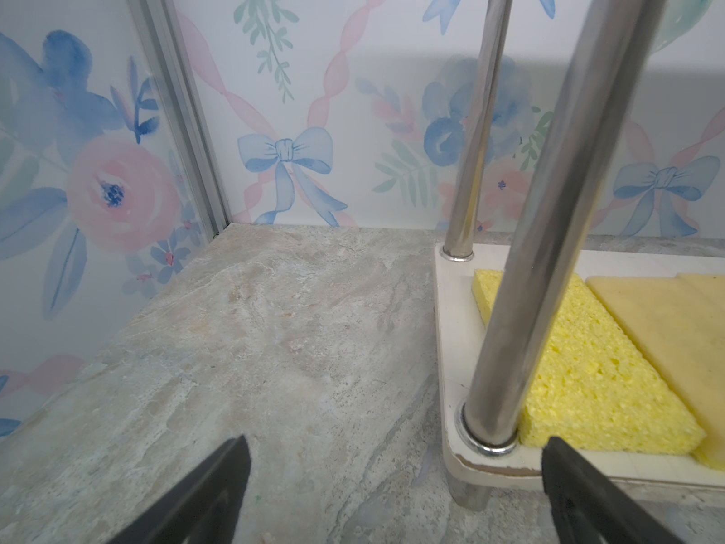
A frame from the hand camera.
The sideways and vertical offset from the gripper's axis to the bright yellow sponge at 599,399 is 0.10 m right and 0.02 m down.
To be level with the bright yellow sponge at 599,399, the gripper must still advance 0.04 m.
